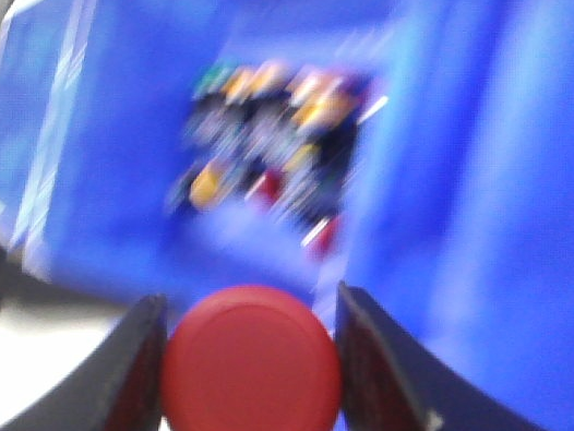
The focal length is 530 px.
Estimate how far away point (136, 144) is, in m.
0.52
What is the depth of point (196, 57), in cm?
54.6
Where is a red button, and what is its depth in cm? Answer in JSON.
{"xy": [252, 371], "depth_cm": 9.8}
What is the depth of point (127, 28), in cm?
50.5
